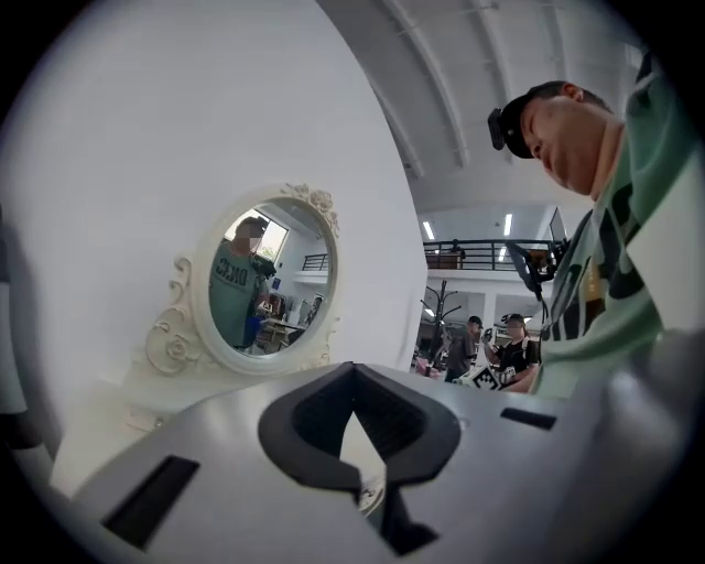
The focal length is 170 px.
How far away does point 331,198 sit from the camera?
2.116ft

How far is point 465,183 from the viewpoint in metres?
4.255

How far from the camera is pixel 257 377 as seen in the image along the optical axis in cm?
46.0

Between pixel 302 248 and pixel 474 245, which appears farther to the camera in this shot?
pixel 474 245

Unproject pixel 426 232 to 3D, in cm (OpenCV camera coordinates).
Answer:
(269.6, -177.5, 562.7)

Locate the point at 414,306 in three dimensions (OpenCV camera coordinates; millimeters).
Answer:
(617, 252, 1586)

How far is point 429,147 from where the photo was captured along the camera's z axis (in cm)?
394.2

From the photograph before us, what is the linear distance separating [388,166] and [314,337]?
1258 mm

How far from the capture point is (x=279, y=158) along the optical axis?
1.577ft

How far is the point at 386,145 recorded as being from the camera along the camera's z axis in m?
1.073

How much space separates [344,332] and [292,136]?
0.877 meters

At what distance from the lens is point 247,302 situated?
47.2cm

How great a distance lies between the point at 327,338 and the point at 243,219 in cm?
55.4

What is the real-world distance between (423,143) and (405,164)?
86.2 cm

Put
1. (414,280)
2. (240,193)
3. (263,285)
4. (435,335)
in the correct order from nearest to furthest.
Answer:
1. (240,193)
2. (263,285)
3. (435,335)
4. (414,280)

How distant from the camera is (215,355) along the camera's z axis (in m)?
0.363

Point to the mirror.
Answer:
(273, 280)

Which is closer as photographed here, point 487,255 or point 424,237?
point 487,255
